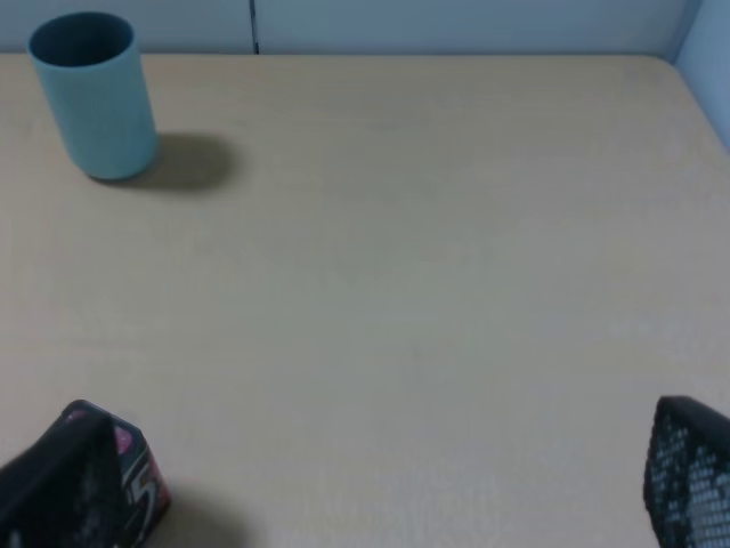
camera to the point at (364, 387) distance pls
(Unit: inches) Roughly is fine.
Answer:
17 in
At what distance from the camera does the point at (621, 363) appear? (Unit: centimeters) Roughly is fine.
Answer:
44 cm
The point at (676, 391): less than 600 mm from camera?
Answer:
yes
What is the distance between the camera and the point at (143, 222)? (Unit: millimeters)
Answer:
503 mm
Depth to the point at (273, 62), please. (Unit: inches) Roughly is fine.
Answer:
25 in
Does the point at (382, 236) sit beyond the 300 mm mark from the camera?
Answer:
yes
